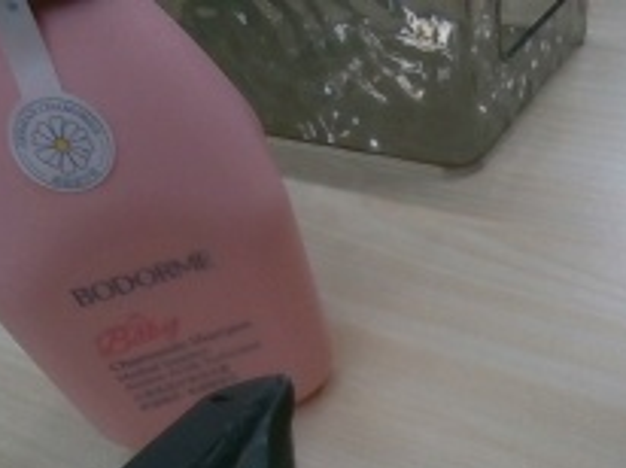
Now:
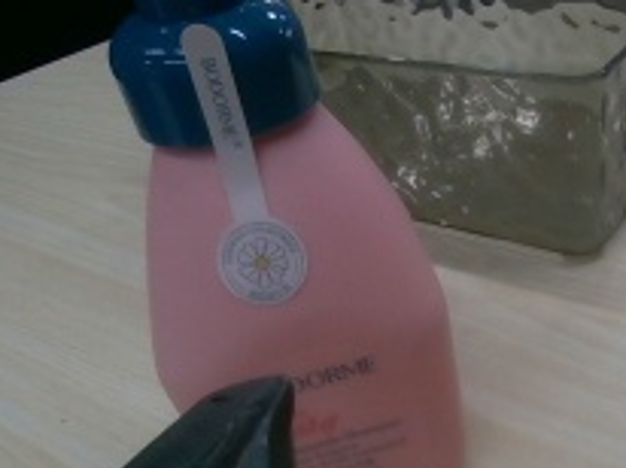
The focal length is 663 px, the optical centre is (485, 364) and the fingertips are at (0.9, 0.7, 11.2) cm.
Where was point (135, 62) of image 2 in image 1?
out of view
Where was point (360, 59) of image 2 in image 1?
out of view
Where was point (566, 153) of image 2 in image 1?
[437, 65]
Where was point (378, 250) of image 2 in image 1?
[196, 133]
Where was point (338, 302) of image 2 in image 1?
[157, 189]
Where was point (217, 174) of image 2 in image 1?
out of view
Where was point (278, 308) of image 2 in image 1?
[86, 196]
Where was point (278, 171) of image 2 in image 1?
[66, 39]
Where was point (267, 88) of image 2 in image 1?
out of view
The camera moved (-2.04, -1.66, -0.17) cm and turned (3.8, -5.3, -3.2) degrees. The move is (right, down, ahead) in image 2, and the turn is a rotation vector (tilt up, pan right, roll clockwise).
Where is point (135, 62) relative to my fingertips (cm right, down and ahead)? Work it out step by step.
In image 1: out of view, so can't triangulate
Depth by eye ≈ 12.0 cm
Right of the camera = (x - centre x) × depth / focal length = (135 - 485) × 12.0 / 663 = -6.3 cm
Down from the camera = (y - centre y) × depth / focal length = (62 - 364) × 12.0 / 663 = -5.5 cm
From the fingertips = (right, down, depth) - fingertips = (-6.3, -5.5, 12.0) - (0.9, 0.7, 11.2) = (-7.2, -6.2, 0.8) cm
Between the fingers? no
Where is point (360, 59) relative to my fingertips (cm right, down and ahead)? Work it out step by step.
In image 1: out of view, so can't triangulate
Depth by eye ≈ 26.3 cm
Right of the camera = (x - centre x) × depth / focal length = (360 - 485) × 26.3 / 663 = -5.0 cm
Down from the camera = (y - centre y) × depth / focal length = (59 - 364) × 26.3 / 663 = -12.1 cm
From the fingertips = (right, down, depth) - fingertips = (-5.0, -12.1, 26.3) - (0.9, 0.7, 11.2) = (-5.9, -12.8, 15.1) cm
Between the fingers? no
